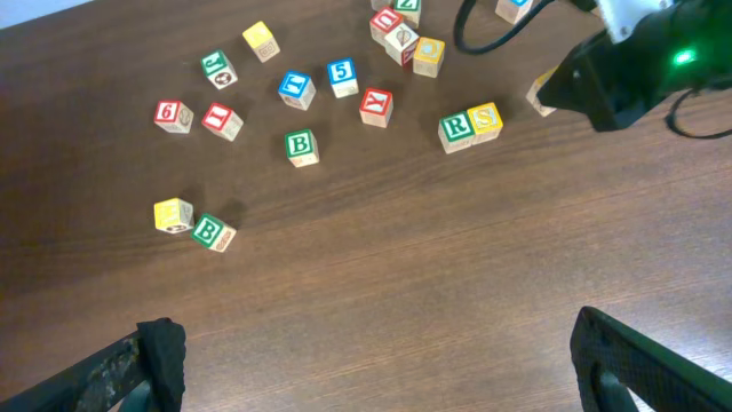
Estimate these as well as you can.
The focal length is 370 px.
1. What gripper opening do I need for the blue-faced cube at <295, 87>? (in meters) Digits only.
0.042
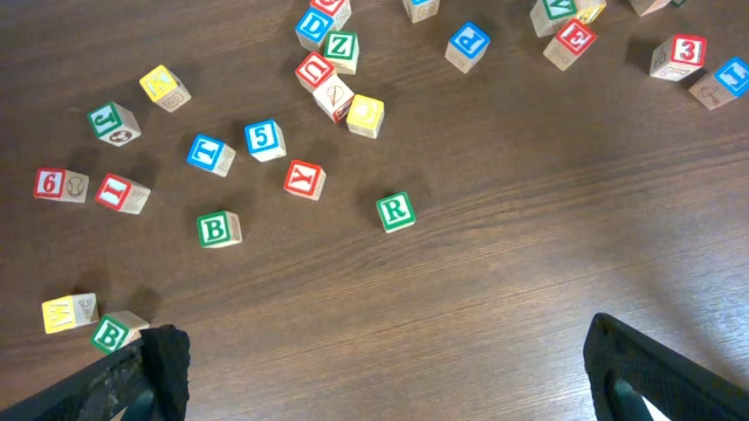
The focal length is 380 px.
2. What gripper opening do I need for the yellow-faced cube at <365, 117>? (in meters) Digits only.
0.032
